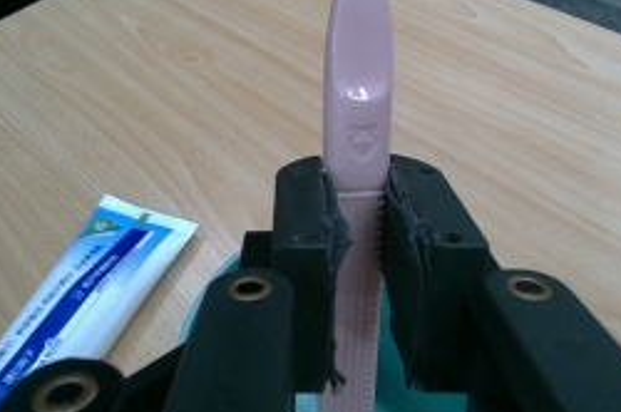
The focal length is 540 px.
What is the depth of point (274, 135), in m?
0.324
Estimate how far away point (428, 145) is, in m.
0.311
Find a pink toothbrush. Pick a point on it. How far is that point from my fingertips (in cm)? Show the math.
Where the fingertips would meet: at (349, 202), depth ≈ 11.2 cm
Pink toothbrush: at (356, 85), depth ≈ 9.1 cm
Forward = object depth − fingertip depth = 9.1 − 11.2 = -2.1 cm
Right of the fingertips ≈ -0.1 cm
Down from the fingertips ≈ -2.1 cm
Total distance = √(forward² + right² + down²) = √((-2.1)² + (-0.1)² + (-2.1)²) = 3.0 cm
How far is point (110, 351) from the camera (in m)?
0.245
